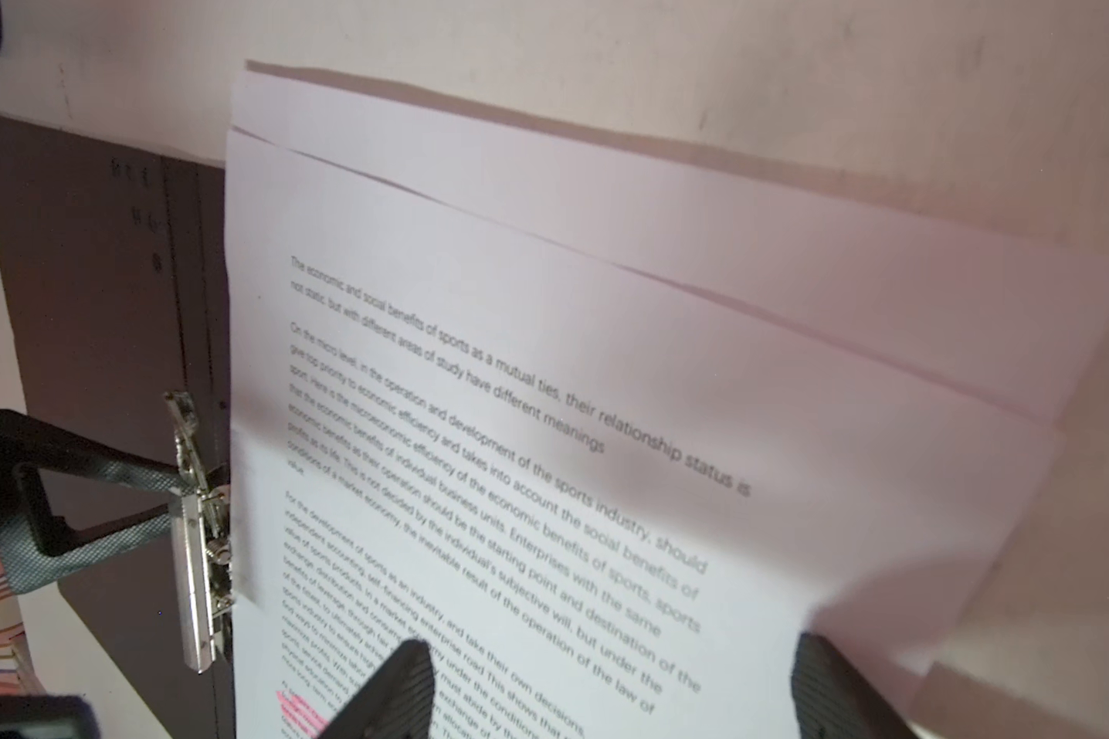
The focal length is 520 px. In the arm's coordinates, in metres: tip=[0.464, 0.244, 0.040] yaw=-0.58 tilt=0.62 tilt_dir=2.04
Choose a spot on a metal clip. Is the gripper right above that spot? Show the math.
Metal clip: pixel (198, 510)
Going straight down, the gripper lands at: (659, 597)
Error right in the image: about -0.193 m
Error up in the image: about -0.020 m (measured parallel to the ground, though from here the point appears above the landing spot)
Image right, in the arm's axes = (cos(yaw), sin(yaw)) = (cos(-0.58), sin(-0.58)) = (0.836, -0.548)
Image up, in the arm's axes = (-sin(yaw), cos(yaw)) = (0.548, 0.836)
Move = error right * image right + error up * image up = -0.193 * (0.836, -0.548) + (-0.020) * (0.548, 0.836) = (-0.172, 0.089) m
Goal = tip + move = (0.464, 0.244) + (-0.172, 0.089) = (0.292, 0.333) m
Length of the move = sqrt((-0.172)^2 + 0.089^2) = 0.194 m
Lined up (within 0.02 m)? 0.194 >= 0.02, so no
